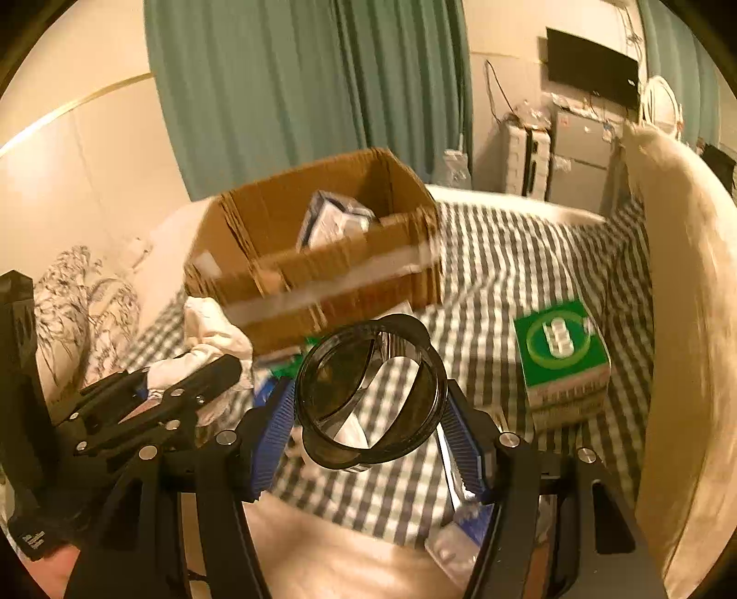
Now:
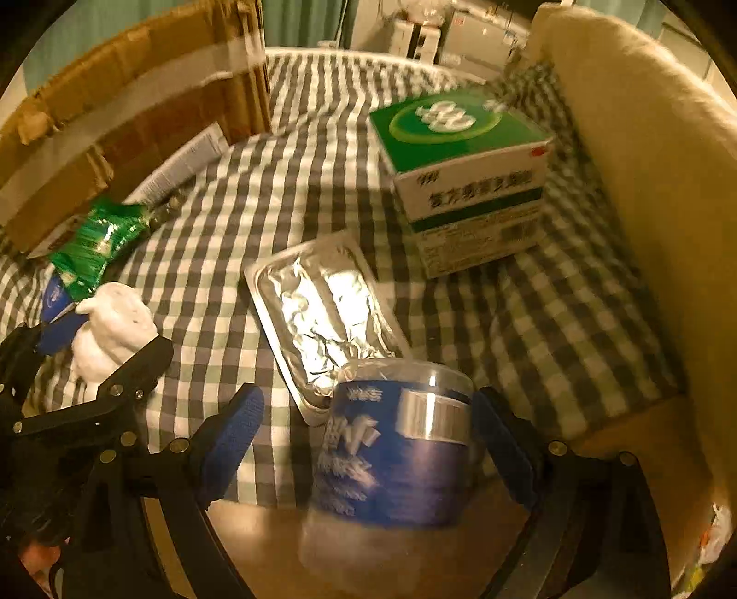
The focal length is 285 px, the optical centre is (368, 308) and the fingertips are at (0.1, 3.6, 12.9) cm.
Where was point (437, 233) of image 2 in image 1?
[543, 412]
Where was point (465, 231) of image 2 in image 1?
[559, 410]
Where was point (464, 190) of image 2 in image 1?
[560, 394]
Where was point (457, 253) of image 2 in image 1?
[555, 419]
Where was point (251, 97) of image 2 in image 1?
[431, 281]
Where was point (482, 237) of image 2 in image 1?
[569, 411]
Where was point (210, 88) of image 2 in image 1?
[405, 277]
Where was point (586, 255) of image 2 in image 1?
[628, 421]
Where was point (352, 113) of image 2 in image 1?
[496, 285]
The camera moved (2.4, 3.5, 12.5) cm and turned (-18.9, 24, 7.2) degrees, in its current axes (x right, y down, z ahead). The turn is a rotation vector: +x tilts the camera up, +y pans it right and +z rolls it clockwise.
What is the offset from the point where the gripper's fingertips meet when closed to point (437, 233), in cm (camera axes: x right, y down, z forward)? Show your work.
Match in image 1: (543, 412)
Lens distortion: too large to triangulate
Estimated depth ≈ 13.3 cm
Right of the camera ≈ 3.4 cm
Down from the camera ≈ -3.7 cm
From the fingertips = (right, down, depth) - fingertips = (3.4, -3.7, 13.3) - (0.1, 3.6, 12.9) = (3.3, -7.3, 0.4) cm
Between the fingers? no
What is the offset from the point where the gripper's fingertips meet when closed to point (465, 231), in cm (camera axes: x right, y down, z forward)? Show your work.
Match in image 1: (559, 410)
Lens distortion: too large to triangulate
Estimated depth ≈ 13.4 cm
Right of the camera ≈ 4.9 cm
Down from the camera ≈ -3.9 cm
From the fingertips = (right, down, depth) - fingertips = (4.9, -3.9, 13.4) - (0.1, 3.6, 12.9) = (4.8, -7.5, 0.5) cm
Between the fingers? no
